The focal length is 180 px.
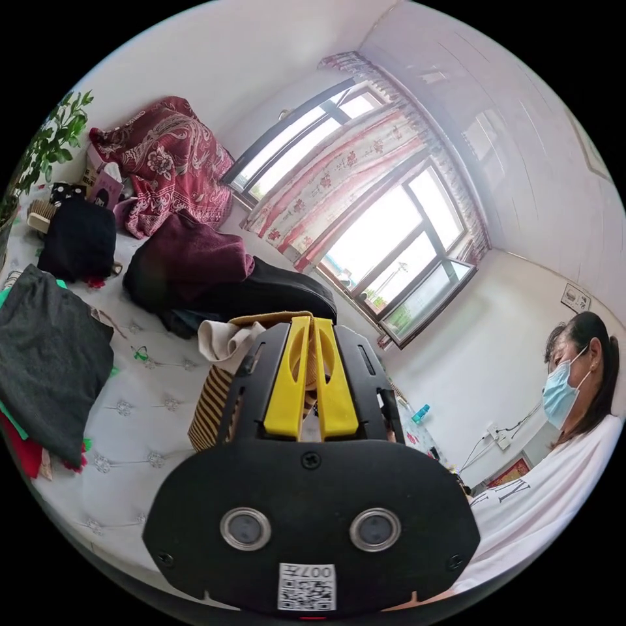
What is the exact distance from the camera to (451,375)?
1573mm

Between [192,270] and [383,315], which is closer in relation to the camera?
[192,270]

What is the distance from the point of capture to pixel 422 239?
1912 millimetres

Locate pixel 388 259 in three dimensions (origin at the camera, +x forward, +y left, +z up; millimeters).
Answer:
(2022, -857, 704)

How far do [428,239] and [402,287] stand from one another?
0.716 metres

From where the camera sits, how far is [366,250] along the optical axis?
1.979 meters

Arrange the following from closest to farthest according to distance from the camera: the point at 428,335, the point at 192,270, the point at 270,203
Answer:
the point at 192,270 < the point at 270,203 < the point at 428,335

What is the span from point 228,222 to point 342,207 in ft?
3.399

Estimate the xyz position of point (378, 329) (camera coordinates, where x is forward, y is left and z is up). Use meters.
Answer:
(2.125, -0.738, -0.135)

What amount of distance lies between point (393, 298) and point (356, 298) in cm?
52.0

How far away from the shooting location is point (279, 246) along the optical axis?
1600 mm

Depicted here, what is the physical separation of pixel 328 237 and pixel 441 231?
1541 mm

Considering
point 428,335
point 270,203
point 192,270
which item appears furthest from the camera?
point 428,335

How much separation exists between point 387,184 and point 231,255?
1595 millimetres

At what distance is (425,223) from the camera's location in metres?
1.810

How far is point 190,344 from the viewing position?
0.543 metres

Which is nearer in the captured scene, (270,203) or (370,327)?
(270,203)

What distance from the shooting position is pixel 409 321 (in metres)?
2.079

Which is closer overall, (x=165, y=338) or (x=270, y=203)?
(x=165, y=338)

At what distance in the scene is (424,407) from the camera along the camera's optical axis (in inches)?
61.76

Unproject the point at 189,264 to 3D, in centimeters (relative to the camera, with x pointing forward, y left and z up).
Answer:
(45.5, 38.0, 16.0)

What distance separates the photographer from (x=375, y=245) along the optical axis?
1.960m

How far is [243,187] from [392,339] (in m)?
2.264
